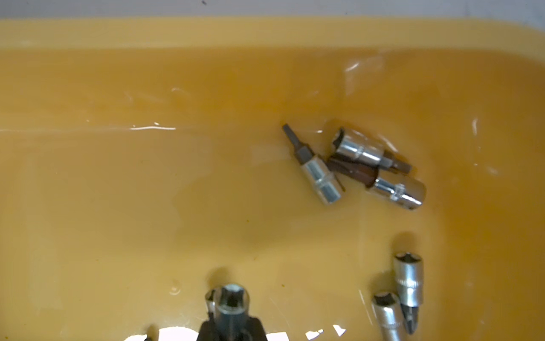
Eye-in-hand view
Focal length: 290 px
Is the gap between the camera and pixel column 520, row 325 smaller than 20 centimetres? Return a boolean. True
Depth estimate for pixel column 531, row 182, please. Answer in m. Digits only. 0.093
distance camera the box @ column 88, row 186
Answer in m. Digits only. 0.111
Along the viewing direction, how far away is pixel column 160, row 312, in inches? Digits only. 4.7
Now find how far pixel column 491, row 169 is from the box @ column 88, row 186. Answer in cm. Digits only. 14.7
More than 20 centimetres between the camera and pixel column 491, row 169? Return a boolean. False
